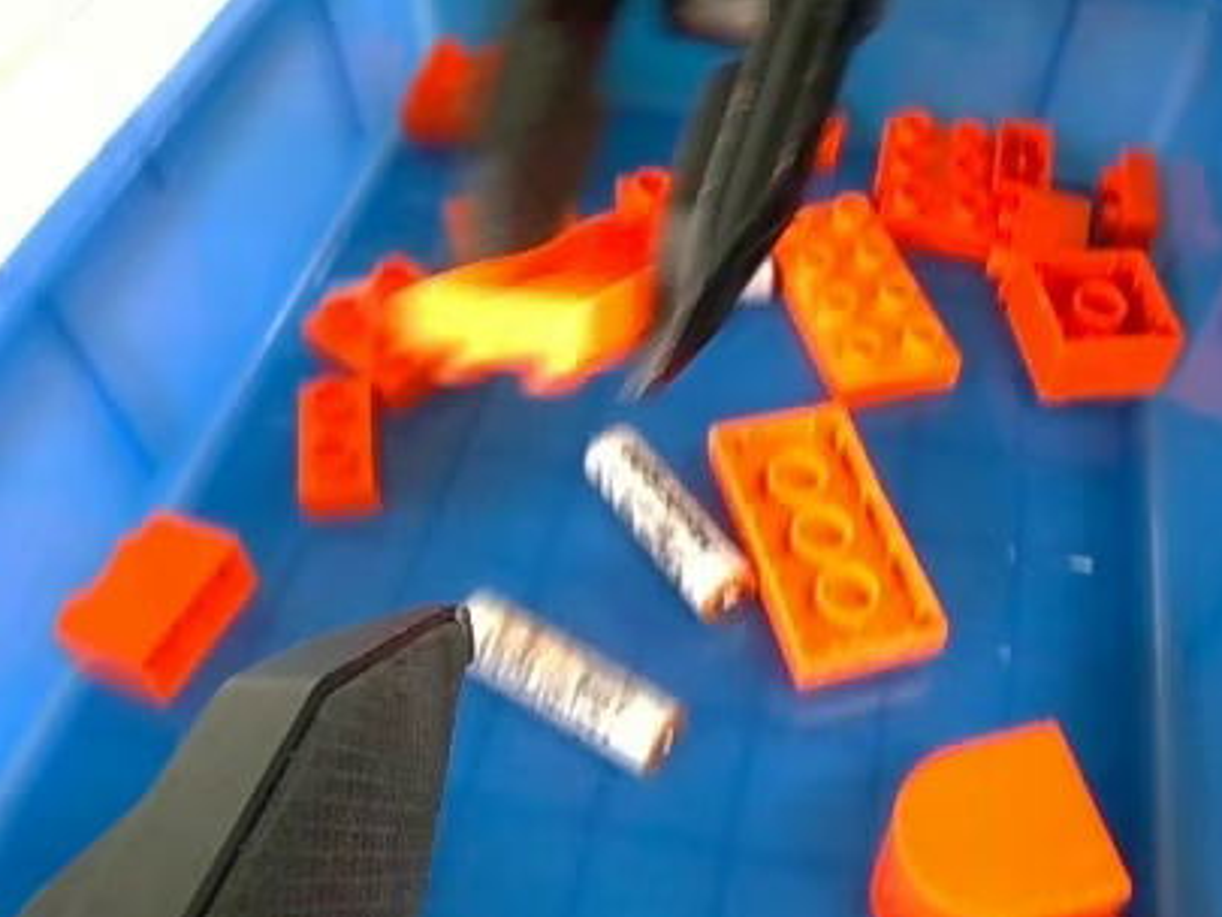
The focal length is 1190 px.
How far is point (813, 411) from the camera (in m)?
0.250
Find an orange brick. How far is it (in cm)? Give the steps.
Location: (852, 610)
Edges: (756, 566), (894, 514)
Span in the image = sqrt((894 - 756)**2 + (566 - 514)**2) = 147 px
Actual span ~ 3.0 cm
Distance = focal length * actual span / span in the image = 1190 * 3.0 / 147 = 24.3 cm
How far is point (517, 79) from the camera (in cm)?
19.2
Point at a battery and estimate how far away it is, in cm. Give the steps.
Location: (532, 665)
Edges: (543, 715), (585, 645)
Span in the image = sqrt((585 - 543)**2 + (715 - 645)**2) = 82 px
Actual span ~ 1.5 cm
Distance = focal length * actual span / span in the image = 1190 * 1.5 / 82 = 21.8 cm
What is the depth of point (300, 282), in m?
0.275
